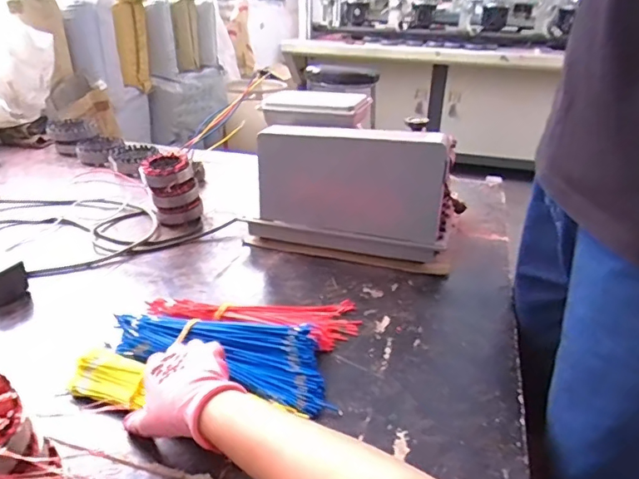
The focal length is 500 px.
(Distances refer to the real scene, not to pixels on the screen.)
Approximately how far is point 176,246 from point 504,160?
221.1cm

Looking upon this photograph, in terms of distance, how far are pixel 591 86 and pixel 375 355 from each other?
1.188ft

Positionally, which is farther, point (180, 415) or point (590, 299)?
point (590, 299)

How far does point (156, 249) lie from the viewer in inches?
32.24

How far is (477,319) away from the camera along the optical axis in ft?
2.153

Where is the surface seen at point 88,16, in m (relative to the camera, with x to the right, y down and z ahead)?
(-0.783, -0.757, 1.685)

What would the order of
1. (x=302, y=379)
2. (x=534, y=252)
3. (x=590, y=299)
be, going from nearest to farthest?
(x=590, y=299)
(x=302, y=379)
(x=534, y=252)

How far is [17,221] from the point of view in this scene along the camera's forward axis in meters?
0.900

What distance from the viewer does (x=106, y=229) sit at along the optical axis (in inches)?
35.93

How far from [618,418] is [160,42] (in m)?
2.169

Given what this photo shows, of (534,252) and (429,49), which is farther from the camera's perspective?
(429,49)

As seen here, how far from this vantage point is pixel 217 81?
99.87 inches

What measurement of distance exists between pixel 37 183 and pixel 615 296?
43.29 inches

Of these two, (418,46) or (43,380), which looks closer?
(43,380)

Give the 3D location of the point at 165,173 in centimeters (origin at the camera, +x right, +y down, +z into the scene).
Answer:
(-26.3, -11.3, 85.2)

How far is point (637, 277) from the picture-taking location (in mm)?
405

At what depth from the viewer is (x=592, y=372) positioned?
457 millimetres

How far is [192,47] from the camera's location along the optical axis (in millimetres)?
2333

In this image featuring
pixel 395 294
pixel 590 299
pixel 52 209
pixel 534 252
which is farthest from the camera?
pixel 52 209

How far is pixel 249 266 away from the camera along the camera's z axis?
80.4cm

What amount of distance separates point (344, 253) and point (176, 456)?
0.439 meters

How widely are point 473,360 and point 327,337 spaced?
0.576 ft

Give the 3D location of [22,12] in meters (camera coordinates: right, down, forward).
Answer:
(-0.891, -0.681, 1.488)
